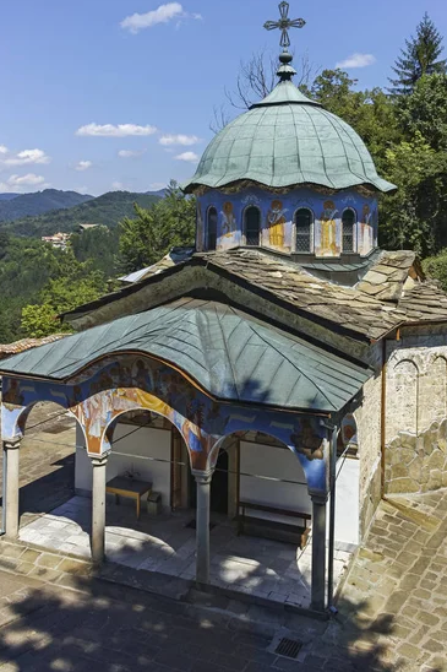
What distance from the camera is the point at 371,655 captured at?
7777 mm

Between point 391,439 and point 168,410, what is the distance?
598cm

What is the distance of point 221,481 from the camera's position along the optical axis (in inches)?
479

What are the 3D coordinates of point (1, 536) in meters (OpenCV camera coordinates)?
(-4.15, 3.75, 10.80)

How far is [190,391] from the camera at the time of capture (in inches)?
350

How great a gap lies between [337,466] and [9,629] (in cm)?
609

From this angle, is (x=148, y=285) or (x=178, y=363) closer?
(x=178, y=363)

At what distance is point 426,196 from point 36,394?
18557 millimetres

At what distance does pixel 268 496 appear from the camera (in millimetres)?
11327

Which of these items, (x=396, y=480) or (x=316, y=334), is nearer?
(x=316, y=334)

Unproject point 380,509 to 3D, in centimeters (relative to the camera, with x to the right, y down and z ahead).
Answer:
(336, 371, 1224)

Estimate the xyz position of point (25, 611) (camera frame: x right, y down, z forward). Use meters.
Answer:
(-2.99, 4.14, 8.71)

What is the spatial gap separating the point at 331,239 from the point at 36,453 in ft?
32.1

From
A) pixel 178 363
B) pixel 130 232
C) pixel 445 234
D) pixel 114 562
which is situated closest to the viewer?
pixel 178 363

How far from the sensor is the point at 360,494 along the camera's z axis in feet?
35.1

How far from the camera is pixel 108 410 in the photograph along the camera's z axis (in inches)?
379

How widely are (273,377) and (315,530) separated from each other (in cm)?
234

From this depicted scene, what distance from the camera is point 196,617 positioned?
8.60 metres

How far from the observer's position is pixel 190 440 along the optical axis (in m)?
8.97

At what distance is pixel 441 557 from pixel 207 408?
17.5ft

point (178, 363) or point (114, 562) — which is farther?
point (114, 562)

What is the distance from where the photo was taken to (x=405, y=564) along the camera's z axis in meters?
10.2

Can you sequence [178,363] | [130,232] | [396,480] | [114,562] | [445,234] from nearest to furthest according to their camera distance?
[178,363]
[114,562]
[396,480]
[445,234]
[130,232]
